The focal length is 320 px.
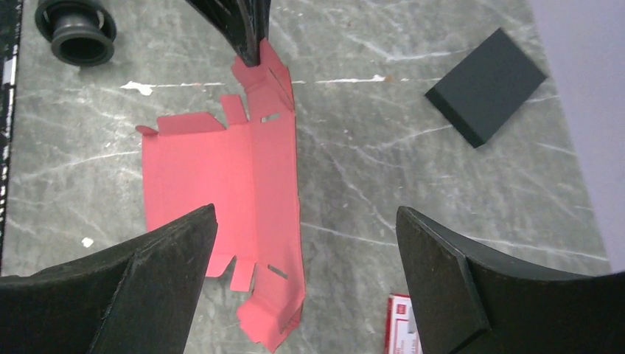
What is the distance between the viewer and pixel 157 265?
0.095 meters

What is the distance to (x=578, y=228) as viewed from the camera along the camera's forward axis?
1.422 feet

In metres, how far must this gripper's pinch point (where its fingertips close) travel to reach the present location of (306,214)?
0.222

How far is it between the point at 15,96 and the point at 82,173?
11.4 cm

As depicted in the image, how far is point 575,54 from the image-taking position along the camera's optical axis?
0.454 m

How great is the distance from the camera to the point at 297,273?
0.763ft

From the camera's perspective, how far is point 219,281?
33.6cm

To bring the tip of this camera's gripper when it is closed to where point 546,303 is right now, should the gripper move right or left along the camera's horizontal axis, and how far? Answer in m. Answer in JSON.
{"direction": "right", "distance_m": 0.043}

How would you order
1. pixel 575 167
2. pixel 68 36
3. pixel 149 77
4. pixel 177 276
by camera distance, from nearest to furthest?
pixel 177 276
pixel 68 36
pixel 149 77
pixel 575 167

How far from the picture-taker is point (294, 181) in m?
0.217

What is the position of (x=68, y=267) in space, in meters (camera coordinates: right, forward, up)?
(-0.064, 0.081, -0.023)

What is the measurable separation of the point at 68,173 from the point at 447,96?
0.448 meters

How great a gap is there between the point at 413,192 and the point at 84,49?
0.411m

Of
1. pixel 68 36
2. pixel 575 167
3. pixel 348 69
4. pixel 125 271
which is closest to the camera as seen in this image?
pixel 125 271

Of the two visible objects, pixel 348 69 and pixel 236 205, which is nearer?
pixel 236 205

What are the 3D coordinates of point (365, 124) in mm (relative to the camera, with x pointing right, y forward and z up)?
(61, 410, 66)

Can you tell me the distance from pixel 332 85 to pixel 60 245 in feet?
1.136

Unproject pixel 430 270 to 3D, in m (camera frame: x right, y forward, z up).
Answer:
(0.037, 0.105, -0.031)

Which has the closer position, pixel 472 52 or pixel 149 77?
pixel 149 77

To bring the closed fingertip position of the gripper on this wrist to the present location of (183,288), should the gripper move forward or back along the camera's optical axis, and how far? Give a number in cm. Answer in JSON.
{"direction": "back", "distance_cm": 3.5}

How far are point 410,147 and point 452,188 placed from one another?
0.077 metres

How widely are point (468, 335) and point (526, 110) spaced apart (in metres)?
0.488

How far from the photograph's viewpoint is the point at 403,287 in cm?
37.0

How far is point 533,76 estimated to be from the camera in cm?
44.7

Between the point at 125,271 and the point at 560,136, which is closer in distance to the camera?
the point at 125,271

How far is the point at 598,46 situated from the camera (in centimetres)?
42.7

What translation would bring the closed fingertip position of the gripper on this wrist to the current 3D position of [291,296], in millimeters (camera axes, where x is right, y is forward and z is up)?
(-14, 91, -72)
